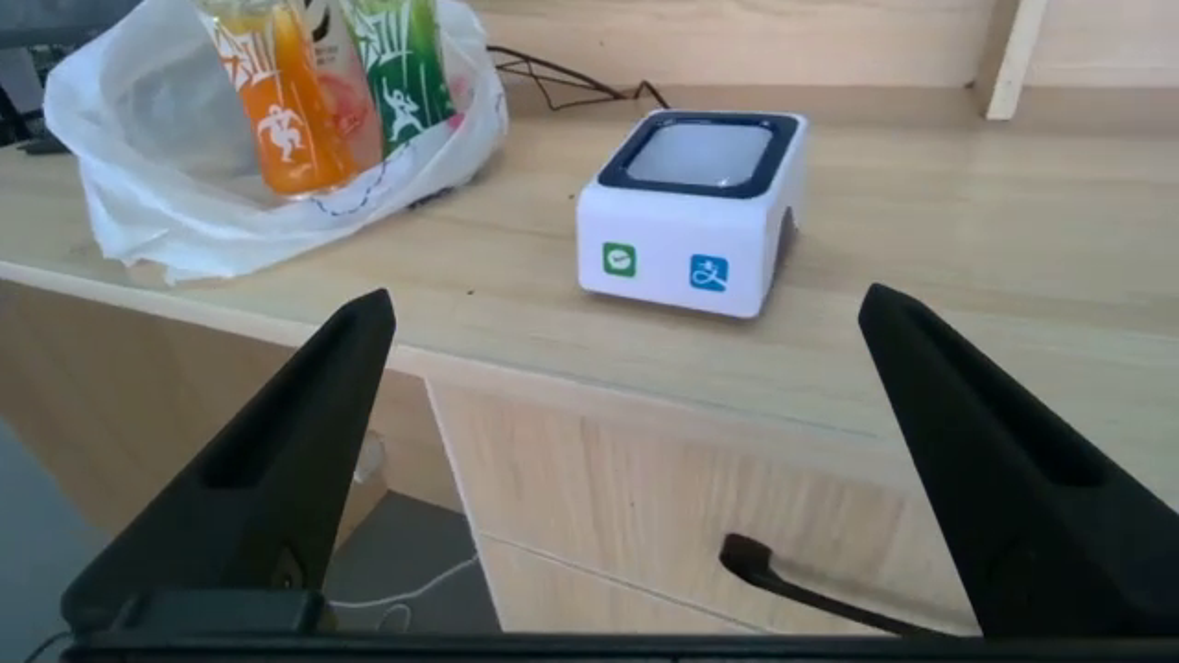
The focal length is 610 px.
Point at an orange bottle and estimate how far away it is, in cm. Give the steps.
Position in the image: (260, 35)
Edges: (243, 103), (316, 76)
Span in the image = sqrt((316 - 243)**2 + (103 - 76)**2) = 78 px
Actual span ~ 5.4 cm
Depth = focal length * actual span / span in the image = 610 * 5.4 / 78 = 42.2 cm
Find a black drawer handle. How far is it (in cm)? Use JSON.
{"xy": [747, 553], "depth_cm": 30.2}
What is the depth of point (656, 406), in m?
0.273
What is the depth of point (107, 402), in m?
0.896
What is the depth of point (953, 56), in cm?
55.7
